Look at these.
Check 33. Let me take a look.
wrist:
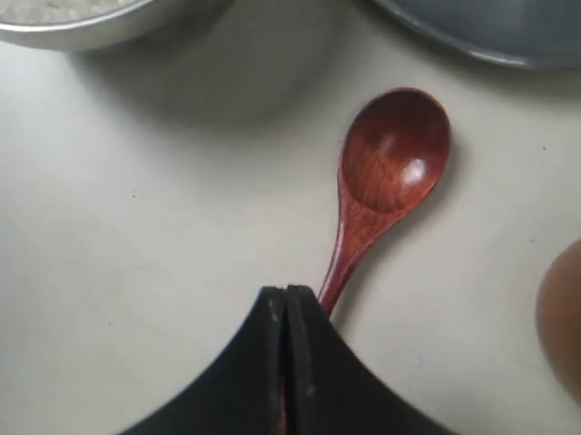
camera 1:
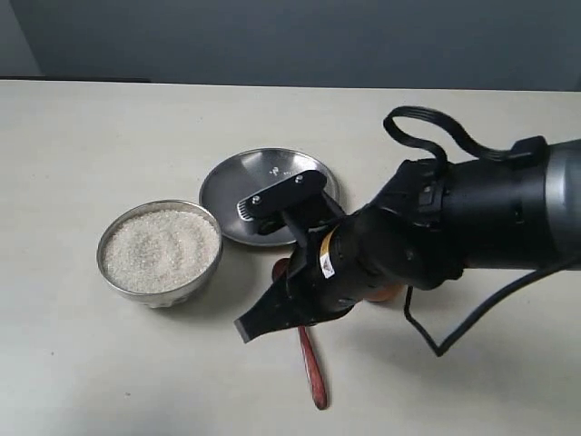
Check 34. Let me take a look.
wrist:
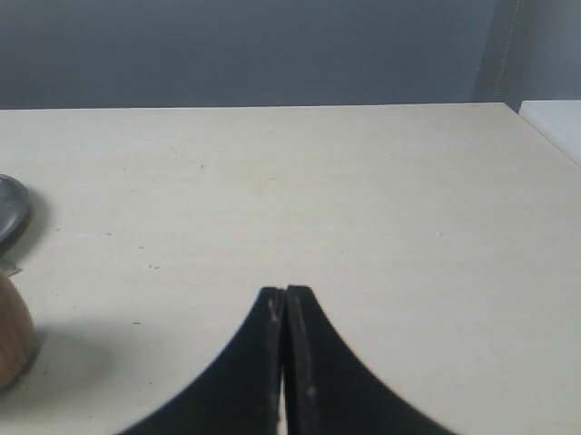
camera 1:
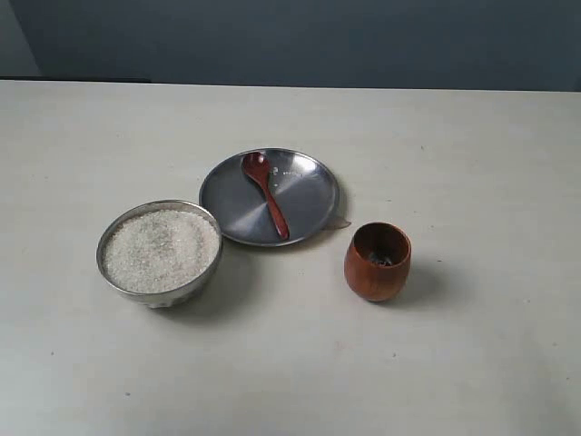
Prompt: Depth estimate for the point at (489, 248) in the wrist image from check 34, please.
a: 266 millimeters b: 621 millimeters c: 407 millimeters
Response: c

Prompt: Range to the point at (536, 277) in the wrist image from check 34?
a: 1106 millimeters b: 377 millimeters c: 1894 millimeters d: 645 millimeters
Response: b

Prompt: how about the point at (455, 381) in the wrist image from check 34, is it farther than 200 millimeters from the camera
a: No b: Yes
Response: b

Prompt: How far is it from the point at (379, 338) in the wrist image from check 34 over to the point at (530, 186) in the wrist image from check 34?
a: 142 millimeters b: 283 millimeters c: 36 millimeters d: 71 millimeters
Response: b

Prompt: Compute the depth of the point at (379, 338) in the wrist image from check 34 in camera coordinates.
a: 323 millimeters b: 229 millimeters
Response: a

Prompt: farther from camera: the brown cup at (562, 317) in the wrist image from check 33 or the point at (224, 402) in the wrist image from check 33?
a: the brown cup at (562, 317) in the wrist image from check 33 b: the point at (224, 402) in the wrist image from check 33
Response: a

